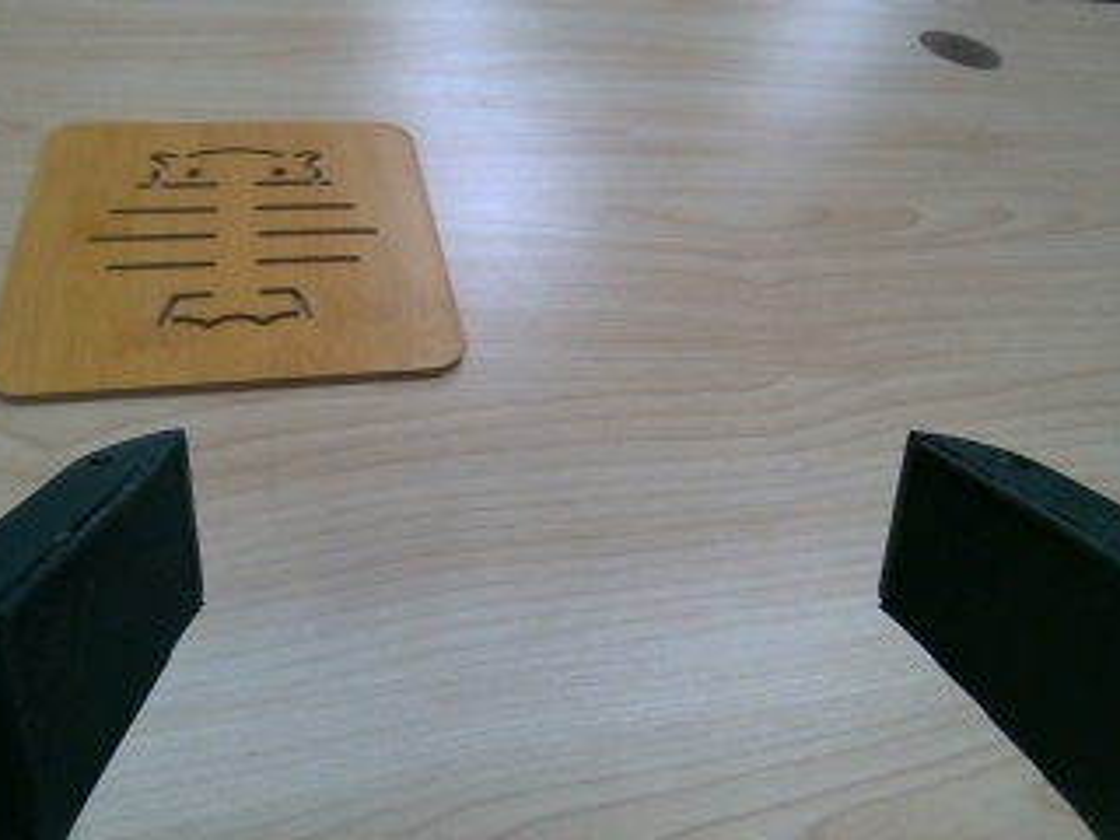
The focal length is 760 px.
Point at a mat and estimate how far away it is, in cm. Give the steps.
Location: (222, 253)
Endpoints: (12, 263), (438, 238)
Apparent size = sqrt((438 - 12)^2 + (263 - 238)^2) = 427 px
True size: about 13.9 cm
Distance from the camera = focal length * true size / apparent size = 760 * 13.9 / 427 = 24.7 cm
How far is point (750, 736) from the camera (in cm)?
17.6
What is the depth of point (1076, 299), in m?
0.30
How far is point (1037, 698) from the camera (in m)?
0.07
